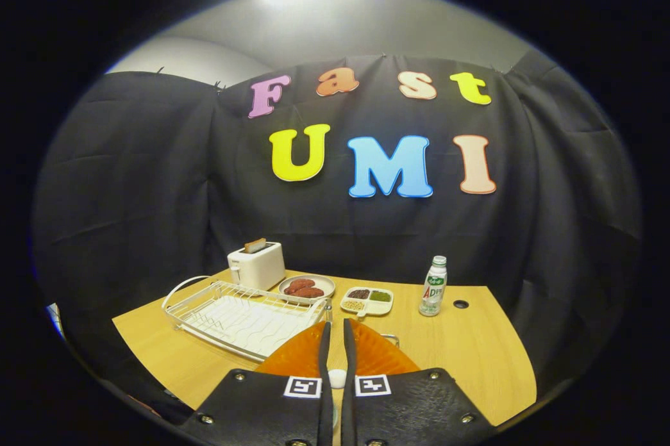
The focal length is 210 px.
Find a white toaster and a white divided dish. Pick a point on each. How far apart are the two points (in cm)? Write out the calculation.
White toaster: at (256, 264), depth ≈ 63.9 cm
White divided dish: at (367, 300), depth ≈ 62.4 cm
Offset across the image ≈ 37.9 cm
Depth offset = 63.9 - 62.4 = 1.5 cm
Distance = √(offset across the image² + depth offset²) = √(37.9² + 1.5²) = 37.9 cm
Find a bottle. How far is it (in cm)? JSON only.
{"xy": [433, 286], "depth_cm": 50.5}
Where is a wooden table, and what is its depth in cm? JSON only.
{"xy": [475, 352], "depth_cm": 33.6}
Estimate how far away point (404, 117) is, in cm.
71.5
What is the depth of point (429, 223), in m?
0.795
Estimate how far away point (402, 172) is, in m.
0.777
